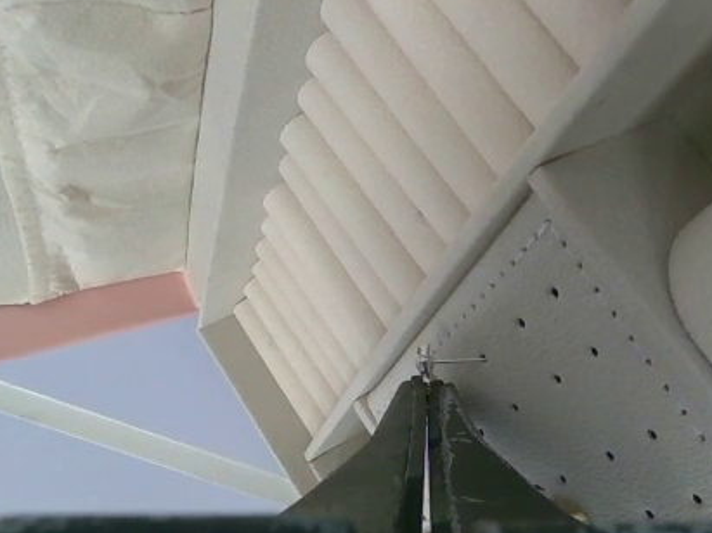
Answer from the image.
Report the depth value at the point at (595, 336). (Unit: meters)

About 0.106 meters.

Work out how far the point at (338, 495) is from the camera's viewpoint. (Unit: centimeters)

About 8.5 centimeters.

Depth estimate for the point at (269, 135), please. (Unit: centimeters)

About 17.6 centimeters.

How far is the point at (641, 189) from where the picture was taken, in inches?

About 4.1 inches.

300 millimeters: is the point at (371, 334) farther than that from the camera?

No.

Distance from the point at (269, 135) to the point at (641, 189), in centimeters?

About 10.0 centimeters.

